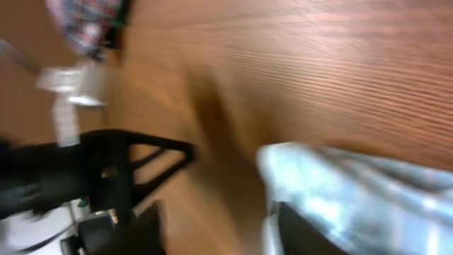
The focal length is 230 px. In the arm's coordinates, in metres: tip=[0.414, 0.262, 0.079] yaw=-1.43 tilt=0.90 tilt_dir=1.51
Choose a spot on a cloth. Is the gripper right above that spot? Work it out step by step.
Cloth: pixel (375, 200)
Where the gripper would land: (321, 163)
Offset right in the image ≈ 0.032 m
Offset up in the image ≈ -0.010 m
Image right, in the arm's axes = (cos(yaw), sin(yaw)) = (cos(-1.43), sin(-1.43)) = (0.140, -0.990)
Image up, in the arm's axes = (-sin(yaw), cos(yaw)) = (0.990, 0.140)
Move = offset right × image right + offset up × image up = 0.032 × (0.140, -0.990) + (-0.010) × (0.990, 0.140) = (-0.005, -0.033) m
New position = tip + move = (0.414, 0.262) + (-0.005, -0.033) = (0.409, 0.229) m
Distance to move = √((-0.005)² + (-0.033)²) = 0.033 m
Lined up (within 0.02 m)? 0.033 ≥ 0.02, so no
